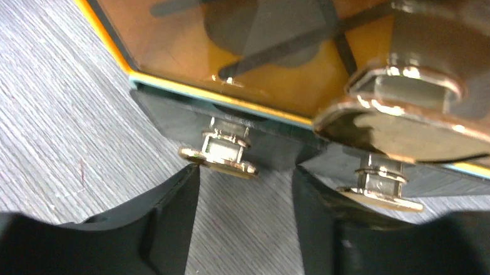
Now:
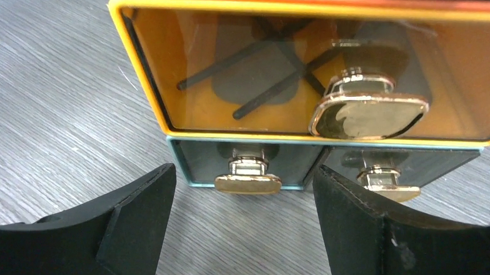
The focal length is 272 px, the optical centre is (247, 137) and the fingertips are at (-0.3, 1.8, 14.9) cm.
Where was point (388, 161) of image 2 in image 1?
[398, 165]
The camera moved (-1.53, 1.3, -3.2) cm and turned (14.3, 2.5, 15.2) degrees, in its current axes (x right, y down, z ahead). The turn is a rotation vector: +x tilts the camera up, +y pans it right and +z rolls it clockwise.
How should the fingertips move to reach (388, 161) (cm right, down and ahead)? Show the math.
Same point in image 1: (398, 165)
Lens distortion: small
Without the rotation = (398, 165) rotated by (-14.3, -2.5, -15.2) degrees = (400, 194)
Shift in y = 194 - 161 = 33 px
Pixels from centre = 194 - 137 = 57 px
Depth = (focal length · move down - pixels from centre · move ahead) / shift = (272 · 1.3 - 57 · (-3.2)) / 33 = (353.6 - (-182.4)) / 33 = 536 / 33 = 16.2 cm
Right of the camera = (x - centre x) · depth / focal length = (388 - 247) · 16.2 / 272 = 8.4 cm
Down from the camera = (y - centre y) · depth / focal length = (161 - 137) · 16.2 / 272 = 1.4 cm
Offset = (right, down, depth) - fingertips = (8.4, 1.4, 16.2) - (-0.3, 1.8, 14.9) = (8.7, -0.4, 1.3) cm
If I closed now, would that point be between the fingertips? no
